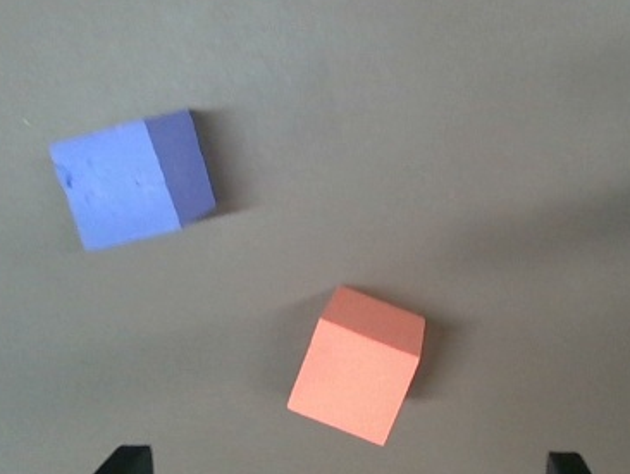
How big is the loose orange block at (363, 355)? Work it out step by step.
Actual span ≈ 8.0 cm
Endpoints: (334, 428), (385, 302)
Span in pixels = √((385 − 334)² + (428 − 302)²) = 136 px
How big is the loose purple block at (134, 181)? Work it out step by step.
Actual span ≈ 8.1 cm
Endpoints: (68, 200), (205, 161)
Span in pixels = √((205 − 68)² + (200 − 161)²) = 142 px
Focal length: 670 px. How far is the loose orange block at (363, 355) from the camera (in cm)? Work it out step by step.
Depth = focal length × actual span / span in pixels = 670 × 8.0 / 136 = 39.4 cm
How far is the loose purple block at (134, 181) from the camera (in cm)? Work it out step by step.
Depth = focal length × actual span / span in pixels = 670 × 8.1 / 142 = 38.2 cm
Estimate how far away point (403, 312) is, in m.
0.416
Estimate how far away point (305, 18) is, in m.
0.386
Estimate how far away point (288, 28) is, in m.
0.388
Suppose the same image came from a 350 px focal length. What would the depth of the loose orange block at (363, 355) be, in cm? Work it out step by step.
Depth = focal length × actual span / span in pixels = 350 × 8.0 / 136 = 20.6 cm
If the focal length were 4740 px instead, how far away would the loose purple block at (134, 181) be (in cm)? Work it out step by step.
Depth = focal length × actual span / span in pixels = 4740 × 8.1 / 142 = 270.4 cm
